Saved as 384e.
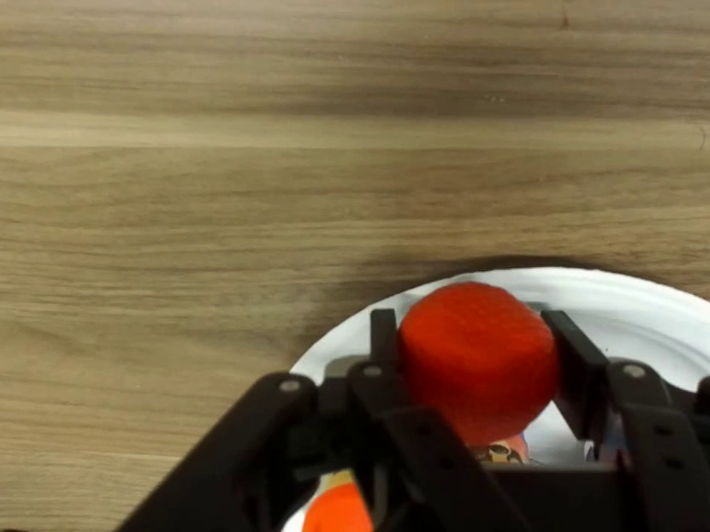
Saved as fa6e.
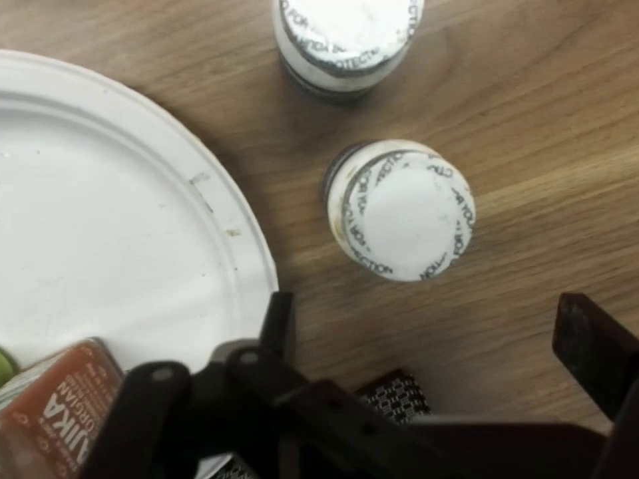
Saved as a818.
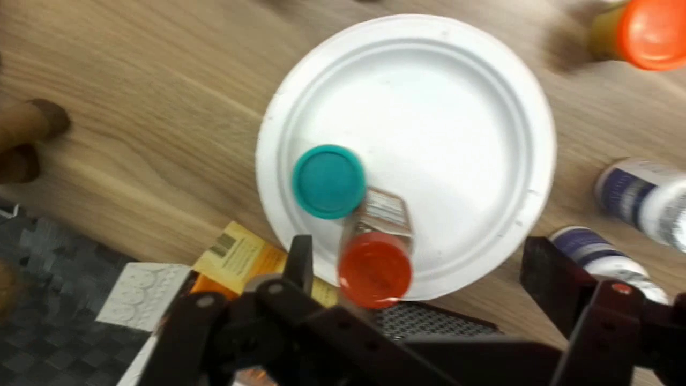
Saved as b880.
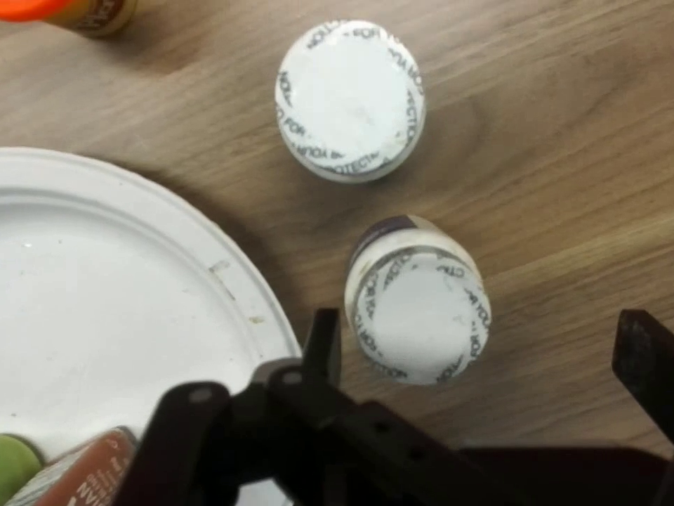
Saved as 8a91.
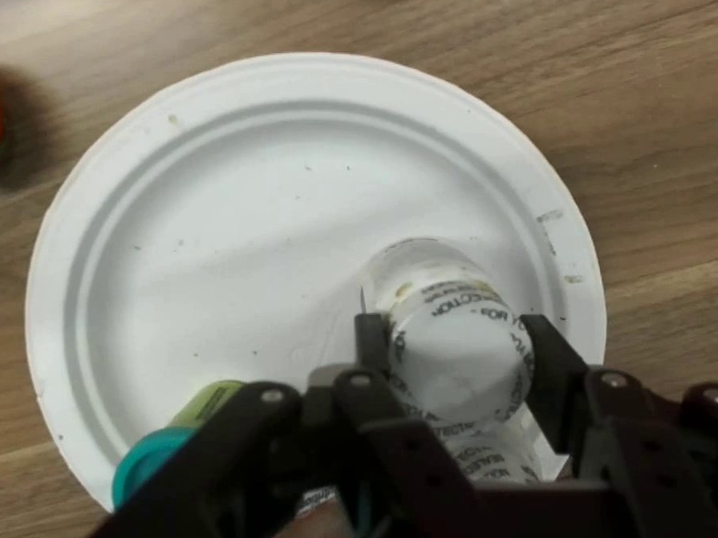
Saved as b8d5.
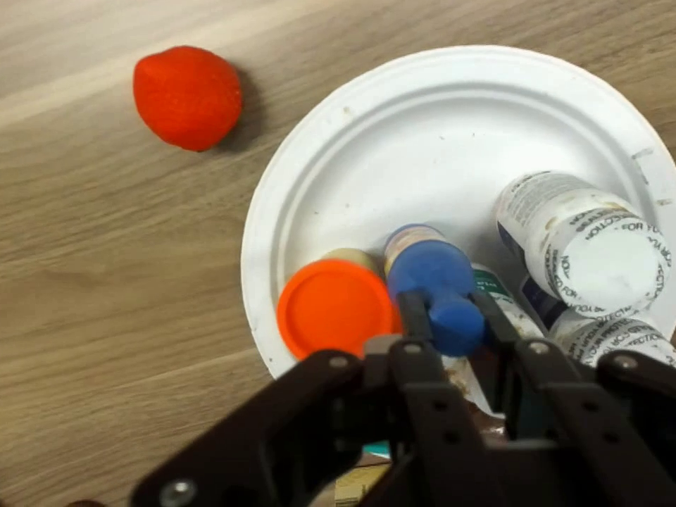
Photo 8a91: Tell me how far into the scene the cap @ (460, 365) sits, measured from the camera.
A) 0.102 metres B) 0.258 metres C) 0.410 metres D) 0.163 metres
D) 0.163 metres
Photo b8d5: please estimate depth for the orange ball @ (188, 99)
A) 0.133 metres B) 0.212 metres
B) 0.212 metres
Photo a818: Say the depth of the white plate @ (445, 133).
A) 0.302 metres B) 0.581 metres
A) 0.302 metres
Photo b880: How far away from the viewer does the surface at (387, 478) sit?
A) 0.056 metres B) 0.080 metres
B) 0.080 metres
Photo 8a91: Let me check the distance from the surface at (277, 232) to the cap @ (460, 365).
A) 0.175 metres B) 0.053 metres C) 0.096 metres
C) 0.096 metres
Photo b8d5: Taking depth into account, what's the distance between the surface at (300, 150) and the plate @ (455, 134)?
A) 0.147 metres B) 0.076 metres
B) 0.076 metres
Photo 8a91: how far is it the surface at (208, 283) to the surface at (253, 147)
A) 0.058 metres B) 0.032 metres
A) 0.058 metres
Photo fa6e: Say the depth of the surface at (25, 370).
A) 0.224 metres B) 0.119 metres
A) 0.224 metres
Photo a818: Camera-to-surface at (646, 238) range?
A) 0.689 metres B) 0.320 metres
B) 0.320 metres
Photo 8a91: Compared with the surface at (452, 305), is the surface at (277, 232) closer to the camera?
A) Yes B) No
B) No
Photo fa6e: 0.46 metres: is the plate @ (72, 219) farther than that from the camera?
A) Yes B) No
B) No
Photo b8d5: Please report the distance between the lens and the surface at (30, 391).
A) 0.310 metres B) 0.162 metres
A) 0.310 metres
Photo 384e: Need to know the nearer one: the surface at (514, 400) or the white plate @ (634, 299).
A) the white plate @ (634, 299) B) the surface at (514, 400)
B) the surface at (514, 400)
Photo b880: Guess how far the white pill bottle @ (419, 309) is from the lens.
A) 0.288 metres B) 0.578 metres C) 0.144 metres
C) 0.144 metres
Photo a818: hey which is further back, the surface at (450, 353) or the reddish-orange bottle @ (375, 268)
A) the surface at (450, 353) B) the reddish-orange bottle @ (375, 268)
B) the reddish-orange bottle @ (375, 268)
